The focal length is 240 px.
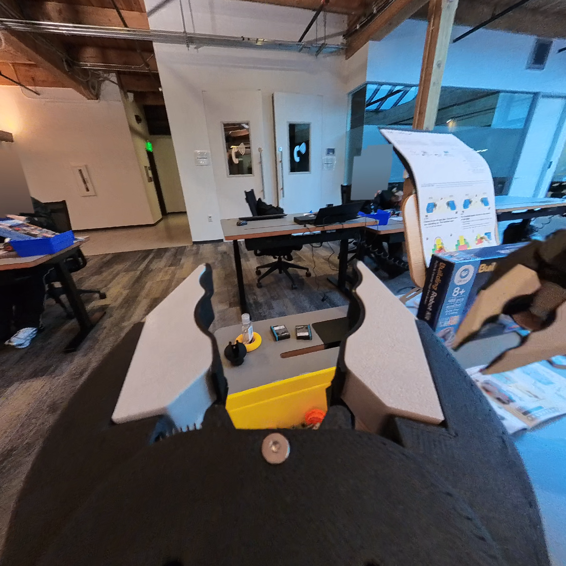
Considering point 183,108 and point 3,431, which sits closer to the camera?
point 3,431

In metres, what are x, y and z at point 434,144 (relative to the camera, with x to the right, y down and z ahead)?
(0.410, -0.376, 0.643)

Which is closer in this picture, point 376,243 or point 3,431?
point 3,431

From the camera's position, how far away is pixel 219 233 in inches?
179.25

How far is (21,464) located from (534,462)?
68.72 inches

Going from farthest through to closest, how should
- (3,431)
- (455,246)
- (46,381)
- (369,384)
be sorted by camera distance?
(46,381) > (3,431) > (455,246) > (369,384)

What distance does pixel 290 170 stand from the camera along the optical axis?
174.41 inches

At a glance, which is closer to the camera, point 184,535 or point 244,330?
point 184,535

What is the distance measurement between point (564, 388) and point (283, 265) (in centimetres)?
236.8

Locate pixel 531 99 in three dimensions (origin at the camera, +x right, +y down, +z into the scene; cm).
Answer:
(488.9, -361.2, 467.4)

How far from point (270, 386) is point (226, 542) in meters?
0.342

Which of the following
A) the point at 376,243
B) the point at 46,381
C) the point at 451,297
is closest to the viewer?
the point at 451,297

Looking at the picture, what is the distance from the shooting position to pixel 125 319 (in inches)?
83.44

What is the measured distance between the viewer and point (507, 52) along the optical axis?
412.3cm

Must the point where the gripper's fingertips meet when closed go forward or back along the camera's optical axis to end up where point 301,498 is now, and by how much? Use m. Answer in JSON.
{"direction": "back", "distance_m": 0.109}

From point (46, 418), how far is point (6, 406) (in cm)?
30.4

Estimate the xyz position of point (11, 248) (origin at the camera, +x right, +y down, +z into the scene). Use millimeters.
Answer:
(-1833, -230, 1606)

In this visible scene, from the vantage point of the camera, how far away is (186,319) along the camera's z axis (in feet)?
0.294

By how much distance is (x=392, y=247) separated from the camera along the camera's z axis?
8.431 feet

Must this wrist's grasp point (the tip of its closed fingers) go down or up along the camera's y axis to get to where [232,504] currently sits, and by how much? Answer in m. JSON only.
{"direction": "down", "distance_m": 0.054}

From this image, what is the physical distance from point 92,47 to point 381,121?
5.443 meters

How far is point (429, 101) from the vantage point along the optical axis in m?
2.755

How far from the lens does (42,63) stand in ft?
12.141

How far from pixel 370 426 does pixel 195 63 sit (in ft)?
16.265

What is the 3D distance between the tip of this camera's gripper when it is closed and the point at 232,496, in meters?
0.122

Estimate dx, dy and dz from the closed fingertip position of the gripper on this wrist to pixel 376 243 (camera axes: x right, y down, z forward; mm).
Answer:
(855, -349, 2008)

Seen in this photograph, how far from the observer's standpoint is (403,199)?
312.5cm
